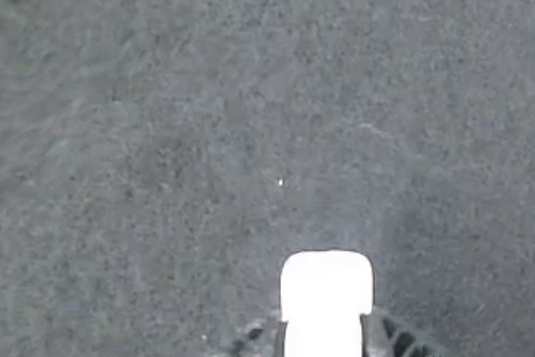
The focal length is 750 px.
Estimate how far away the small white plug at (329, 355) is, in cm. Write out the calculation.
Real size ≈ 1.3 cm
Opposite edges: (284, 355), (362, 355)
Size in the image = 362 - 284 = 78 px
Distance = focal length × real size / size in the image = 750 × 1.3 / 78 = 12.5 cm
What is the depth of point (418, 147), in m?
0.169
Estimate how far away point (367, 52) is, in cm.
16.9
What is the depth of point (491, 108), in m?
0.172
